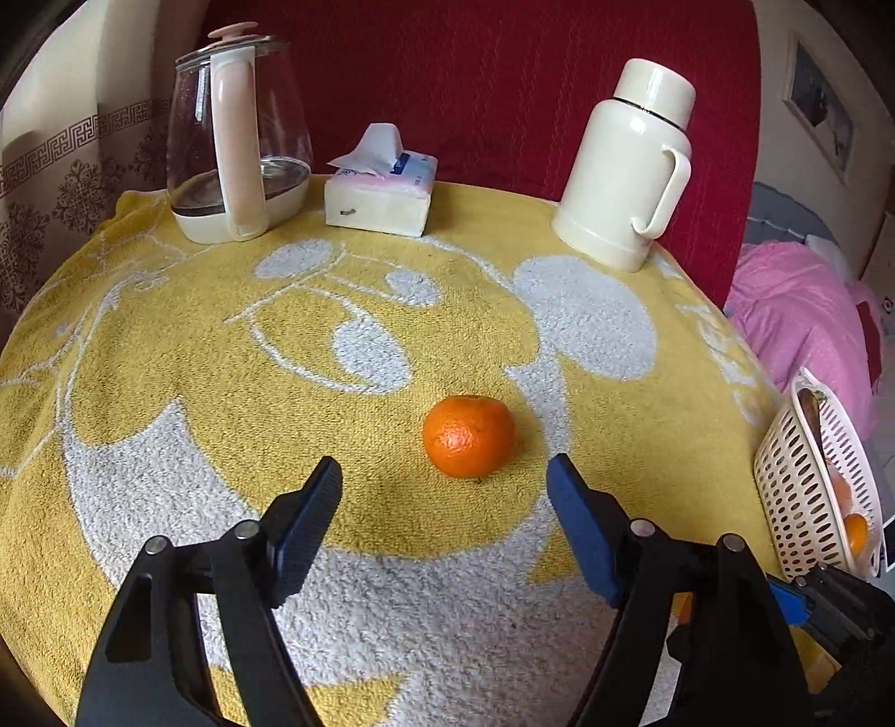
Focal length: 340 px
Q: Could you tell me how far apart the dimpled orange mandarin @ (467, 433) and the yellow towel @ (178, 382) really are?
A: 0.159m.
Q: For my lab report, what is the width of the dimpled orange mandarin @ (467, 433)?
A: 0.038m.
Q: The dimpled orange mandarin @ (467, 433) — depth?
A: 0.132m.
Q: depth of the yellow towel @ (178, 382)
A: 0.150m.
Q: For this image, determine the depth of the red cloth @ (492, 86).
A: 0.597m.
